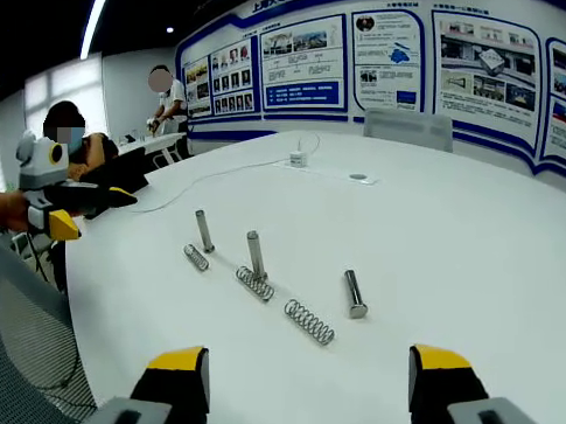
closest to lens, the spot at pixel (132, 263) or the spot at pixel (294, 154): the spot at pixel (132, 263)
the spot at pixel (247, 83) depth value: 2.95m
farther of the spot at pixel (479, 95) and the spot at pixel (186, 65): the spot at pixel (186, 65)
